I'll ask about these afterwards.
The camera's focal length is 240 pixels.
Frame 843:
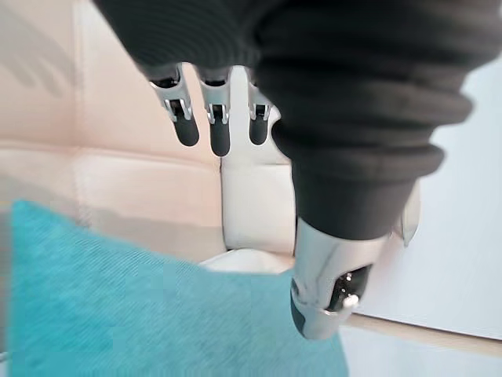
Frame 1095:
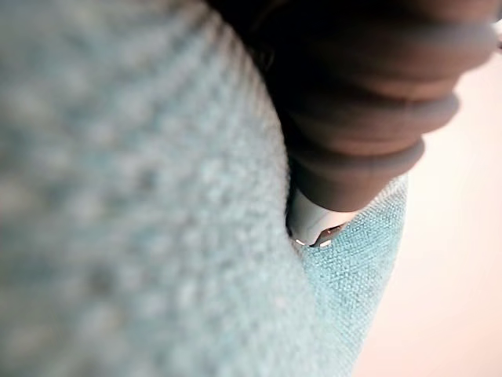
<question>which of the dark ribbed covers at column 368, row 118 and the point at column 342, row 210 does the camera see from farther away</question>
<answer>point at column 342, row 210</answer>
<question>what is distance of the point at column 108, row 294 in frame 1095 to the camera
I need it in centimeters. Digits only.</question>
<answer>3.3</answer>
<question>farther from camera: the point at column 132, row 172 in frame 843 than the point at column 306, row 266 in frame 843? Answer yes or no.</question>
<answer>yes</answer>
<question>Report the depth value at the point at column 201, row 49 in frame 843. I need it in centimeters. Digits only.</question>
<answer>6.1</answer>
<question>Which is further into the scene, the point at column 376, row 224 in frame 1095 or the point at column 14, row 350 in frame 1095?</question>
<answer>point at column 376, row 224 in frame 1095</answer>
